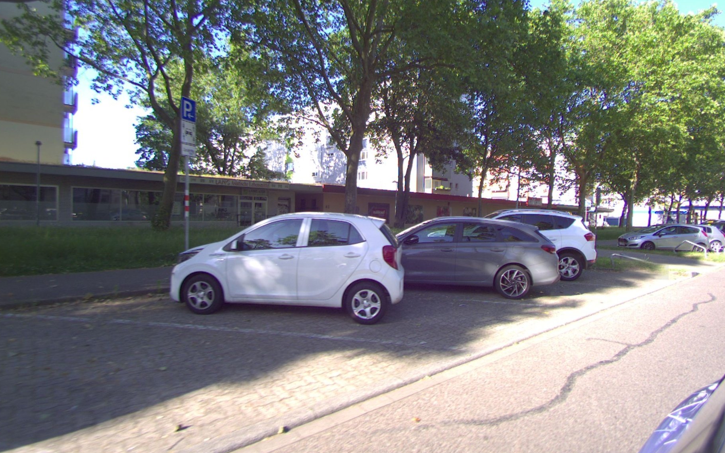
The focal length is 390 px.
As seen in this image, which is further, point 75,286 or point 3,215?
point 3,215

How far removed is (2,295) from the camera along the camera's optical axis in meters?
5.96

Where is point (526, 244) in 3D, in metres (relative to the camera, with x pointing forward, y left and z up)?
(7.48, -3.12, -0.33)

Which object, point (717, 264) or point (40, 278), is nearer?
point (40, 278)

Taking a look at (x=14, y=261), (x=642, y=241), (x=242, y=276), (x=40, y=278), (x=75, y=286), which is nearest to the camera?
(x=242, y=276)

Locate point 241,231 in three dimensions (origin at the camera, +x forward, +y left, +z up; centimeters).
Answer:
(576, 177, -7)

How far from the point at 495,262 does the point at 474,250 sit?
0.44 meters

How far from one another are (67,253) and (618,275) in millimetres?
13783

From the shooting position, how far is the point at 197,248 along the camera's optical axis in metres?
5.86

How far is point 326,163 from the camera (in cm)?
6018

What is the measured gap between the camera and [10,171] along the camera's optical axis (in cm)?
1962

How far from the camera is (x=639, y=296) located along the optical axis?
801 centimetres

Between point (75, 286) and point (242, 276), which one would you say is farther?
point (75, 286)

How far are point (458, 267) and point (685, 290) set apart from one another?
5667 mm

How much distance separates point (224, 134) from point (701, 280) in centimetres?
4357

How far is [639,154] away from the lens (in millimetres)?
37430

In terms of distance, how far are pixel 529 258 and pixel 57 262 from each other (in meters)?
9.47

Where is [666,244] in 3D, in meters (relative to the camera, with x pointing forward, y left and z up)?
(19.39, -15.04, -0.88)

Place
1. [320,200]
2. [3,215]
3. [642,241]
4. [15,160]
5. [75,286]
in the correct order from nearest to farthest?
[75,286] < [642,241] < [3,215] < [15,160] < [320,200]

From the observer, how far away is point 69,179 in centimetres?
2277

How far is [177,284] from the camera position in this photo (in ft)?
18.8

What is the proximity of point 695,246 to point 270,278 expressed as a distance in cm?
2231

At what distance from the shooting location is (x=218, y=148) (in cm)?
4497
